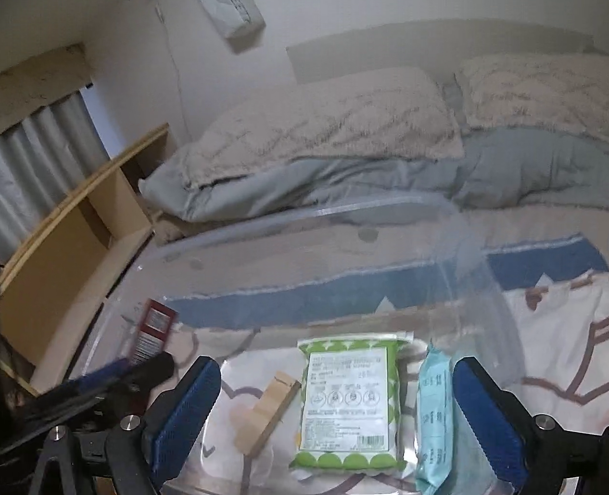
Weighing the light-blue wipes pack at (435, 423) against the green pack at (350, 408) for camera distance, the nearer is the light-blue wipes pack.
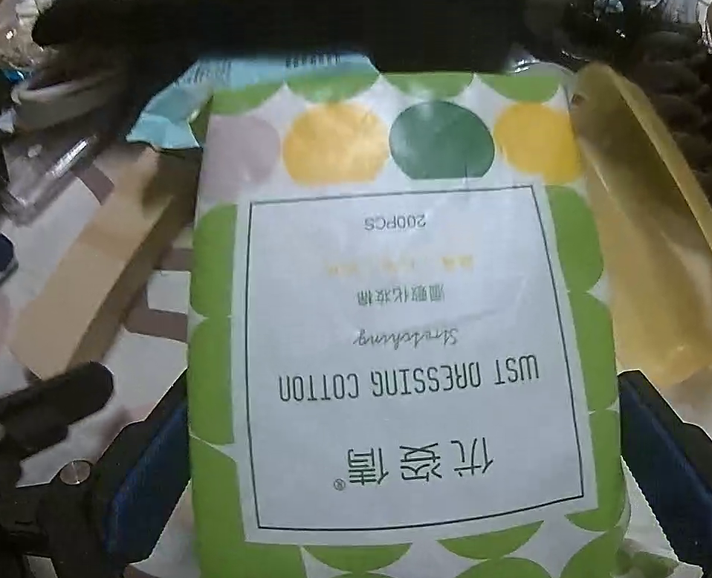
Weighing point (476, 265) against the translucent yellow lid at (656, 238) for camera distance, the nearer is point (476, 265).
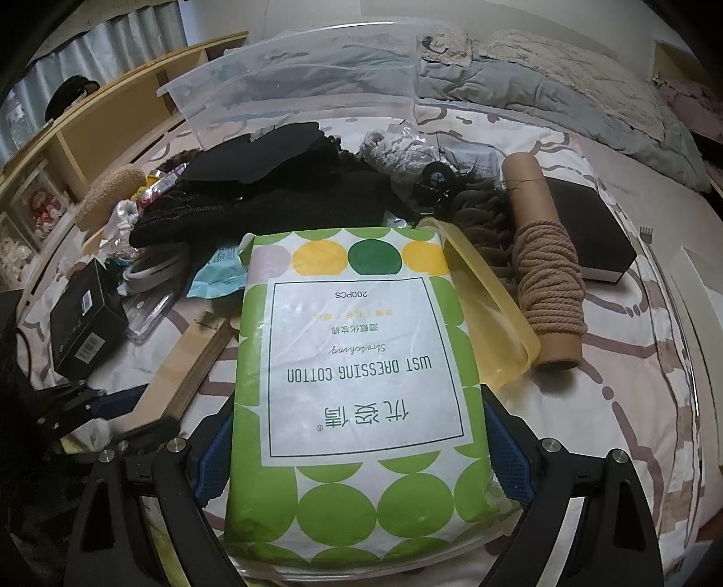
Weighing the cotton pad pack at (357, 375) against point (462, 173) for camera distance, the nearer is the cotton pad pack at (357, 375).
